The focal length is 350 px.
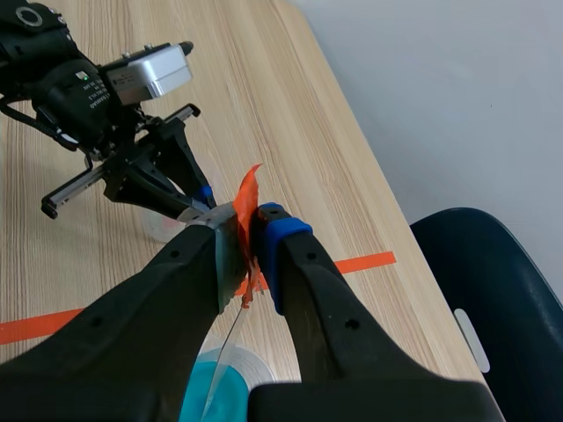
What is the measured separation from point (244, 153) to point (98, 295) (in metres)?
0.280

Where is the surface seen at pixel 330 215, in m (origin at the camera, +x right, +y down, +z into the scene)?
(0.067, 0.011, 0.529)

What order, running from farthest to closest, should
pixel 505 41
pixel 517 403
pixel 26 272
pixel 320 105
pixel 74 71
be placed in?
pixel 505 41
pixel 320 105
pixel 517 403
pixel 26 272
pixel 74 71

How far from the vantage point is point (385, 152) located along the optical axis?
41.49 inches

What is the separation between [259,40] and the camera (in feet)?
2.248

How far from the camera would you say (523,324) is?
0.510m

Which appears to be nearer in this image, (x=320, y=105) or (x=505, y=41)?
(x=320, y=105)

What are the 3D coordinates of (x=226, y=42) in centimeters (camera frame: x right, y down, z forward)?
(-11.4, -31.4, 64.6)

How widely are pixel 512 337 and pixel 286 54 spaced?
640 millimetres

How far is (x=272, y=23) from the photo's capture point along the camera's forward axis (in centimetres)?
73.2

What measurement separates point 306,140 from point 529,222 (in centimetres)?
89.5

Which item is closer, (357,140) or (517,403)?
(517,403)

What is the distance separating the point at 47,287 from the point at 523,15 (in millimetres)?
931

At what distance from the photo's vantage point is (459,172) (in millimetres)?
1026

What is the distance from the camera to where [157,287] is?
0.073 m

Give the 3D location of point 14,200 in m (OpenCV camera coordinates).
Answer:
(-0.304, -0.009, 0.379)

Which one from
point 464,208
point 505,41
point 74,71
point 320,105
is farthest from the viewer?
point 505,41

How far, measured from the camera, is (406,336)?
47.4cm

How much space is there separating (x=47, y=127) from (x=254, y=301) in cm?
28.0

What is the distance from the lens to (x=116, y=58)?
531mm

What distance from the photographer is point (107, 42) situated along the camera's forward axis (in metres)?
0.541

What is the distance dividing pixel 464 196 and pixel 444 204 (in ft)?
0.233

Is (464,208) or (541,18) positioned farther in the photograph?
(541,18)
